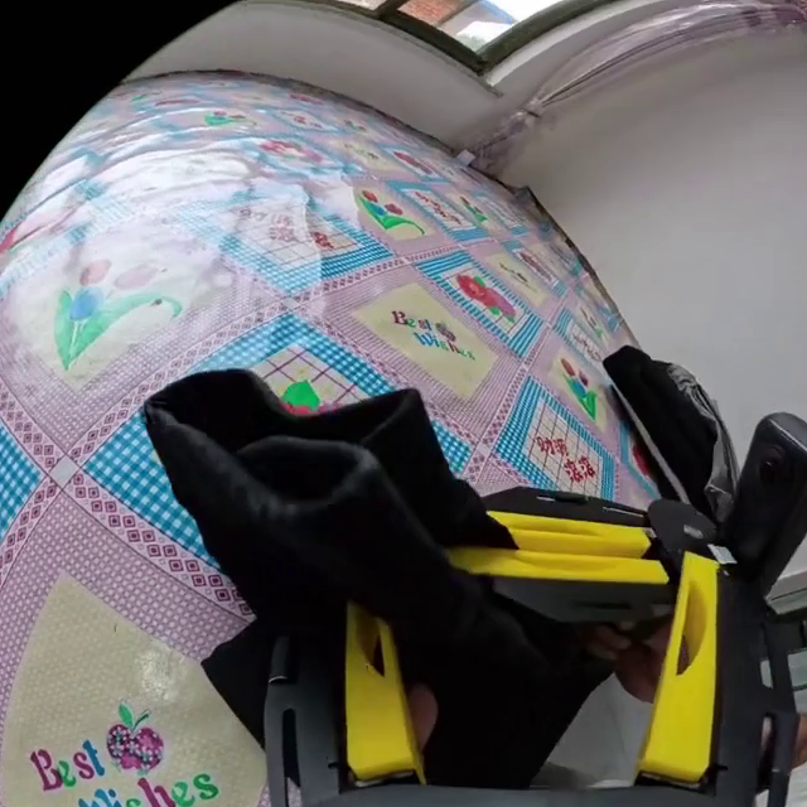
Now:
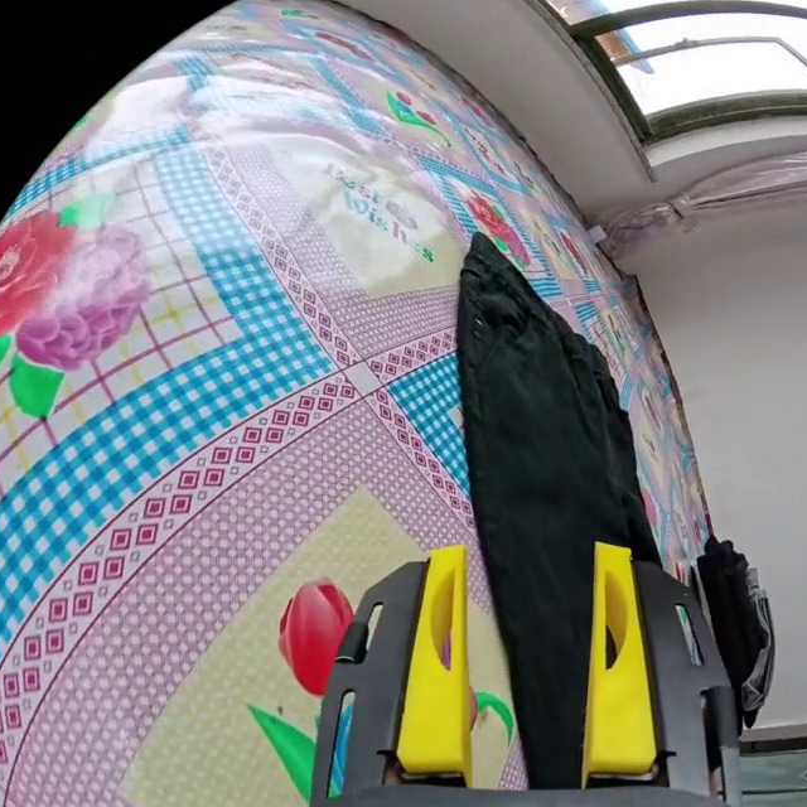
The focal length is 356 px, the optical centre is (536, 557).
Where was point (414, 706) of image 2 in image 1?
moved
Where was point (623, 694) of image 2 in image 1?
moved
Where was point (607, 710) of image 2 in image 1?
moved
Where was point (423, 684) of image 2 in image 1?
moved
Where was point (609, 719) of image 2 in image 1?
moved
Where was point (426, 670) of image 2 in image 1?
moved
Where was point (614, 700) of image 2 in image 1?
moved
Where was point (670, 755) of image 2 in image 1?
on the gripper
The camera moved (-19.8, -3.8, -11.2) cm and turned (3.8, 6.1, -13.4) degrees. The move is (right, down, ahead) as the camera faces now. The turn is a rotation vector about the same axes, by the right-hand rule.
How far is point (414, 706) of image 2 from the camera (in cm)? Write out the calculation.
In image 1: it moved, so can't triangulate
Estimated depth ≈ 7.2 cm
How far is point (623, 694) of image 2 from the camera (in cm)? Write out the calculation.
In image 1: it moved, so can't triangulate
Estimated depth ≈ 7.5 cm
